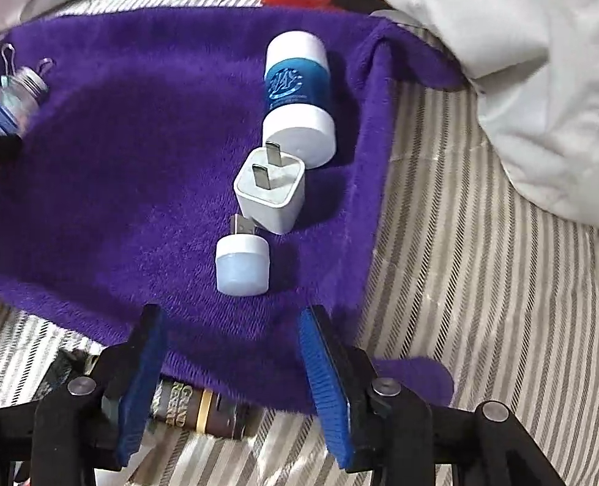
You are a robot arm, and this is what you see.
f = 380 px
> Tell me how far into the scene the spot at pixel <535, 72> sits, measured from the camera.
0.141 m.
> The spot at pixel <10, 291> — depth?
0.137 m.
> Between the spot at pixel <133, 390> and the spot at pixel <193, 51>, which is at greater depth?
The spot at pixel <193, 51>.
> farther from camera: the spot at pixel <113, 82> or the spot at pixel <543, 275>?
The spot at pixel <113, 82>.
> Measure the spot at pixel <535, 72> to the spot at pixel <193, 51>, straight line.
0.214 m.
